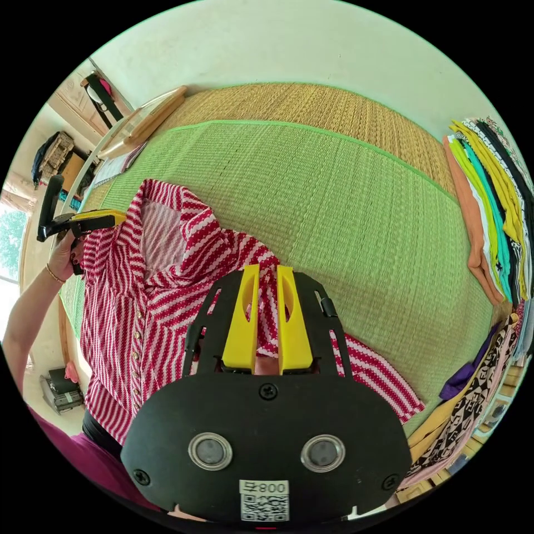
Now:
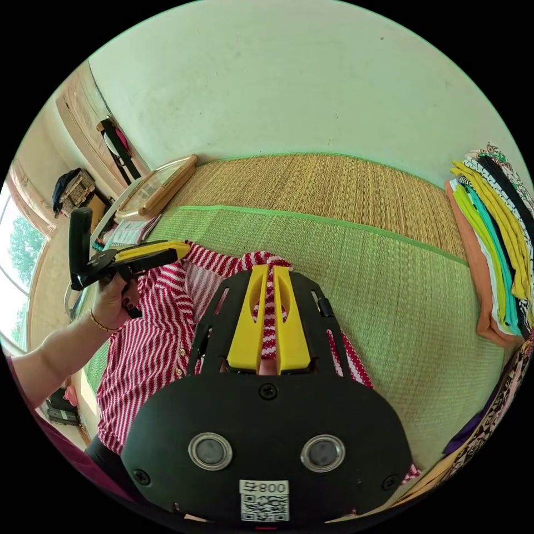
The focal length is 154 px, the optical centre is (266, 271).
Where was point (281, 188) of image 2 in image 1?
[276, 106]
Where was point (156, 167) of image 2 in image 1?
[140, 104]
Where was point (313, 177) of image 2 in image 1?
[310, 100]
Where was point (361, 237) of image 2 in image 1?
[355, 148]
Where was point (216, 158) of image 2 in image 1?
[208, 88]
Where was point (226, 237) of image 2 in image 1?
[218, 144]
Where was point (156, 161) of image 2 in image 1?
[141, 99]
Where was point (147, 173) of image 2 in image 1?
[130, 113]
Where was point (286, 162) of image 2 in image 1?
[283, 88]
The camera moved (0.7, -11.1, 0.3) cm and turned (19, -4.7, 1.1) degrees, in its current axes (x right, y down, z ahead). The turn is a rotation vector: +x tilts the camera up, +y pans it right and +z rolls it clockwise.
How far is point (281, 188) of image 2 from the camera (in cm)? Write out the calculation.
Same point in image 1: (276, 106)
Lens distortion: too large to triangulate
Depth ≈ 43.1 cm
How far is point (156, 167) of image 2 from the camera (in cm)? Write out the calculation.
Same point in image 1: (140, 104)
Lens distortion: too large to triangulate
Depth ≈ 73.4 cm
